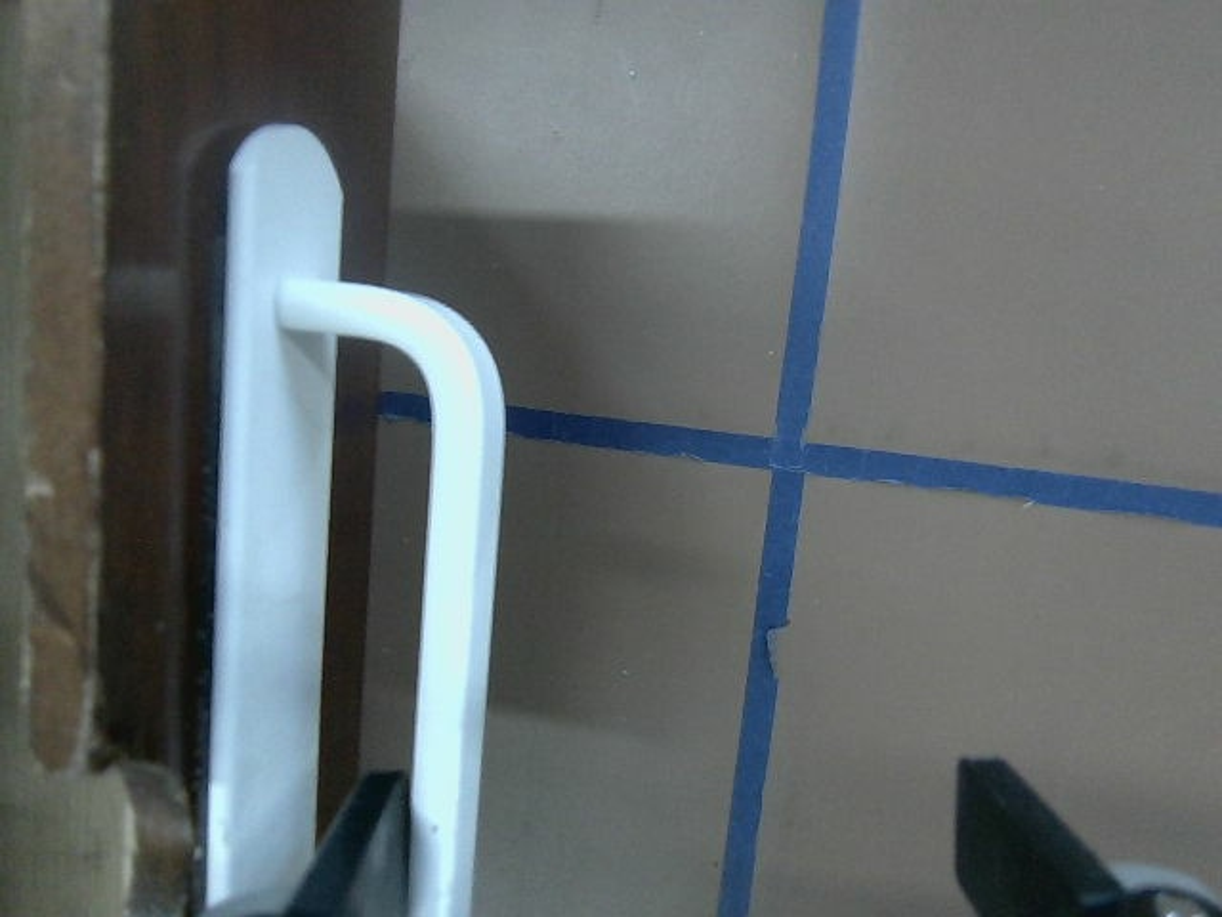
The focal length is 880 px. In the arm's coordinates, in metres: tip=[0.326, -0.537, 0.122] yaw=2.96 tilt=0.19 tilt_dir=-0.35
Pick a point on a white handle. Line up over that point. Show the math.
White handle: pixel (287, 300)
Going straight down, the gripper lands at: (725, 617)
Offset right in the picture ≈ -0.056 m
Offset up in the picture ≈ 0.085 m
Picture right, in the arm's axes = (cos(yaw), sin(yaw)) = (cos(2.96), sin(2.96)) = (-0.984, 0.181)
Picture up, in the arm's axes = (-sin(yaw), cos(yaw)) = (-0.181, -0.984)
Move = offset right × picture right + offset up × picture up = -0.056 × (-0.984, 0.181) + 0.085 × (-0.181, -0.984) = (0.040, -0.094) m
New position = tip + move = (0.326, -0.537) + (0.040, -0.094) = (0.366, -0.631) m
Distance to move = √(0.040² + (-0.094)²) = 0.102 m
Lined up to begin with (within 0.02 m)? 0.102 ≥ 0.02, so no
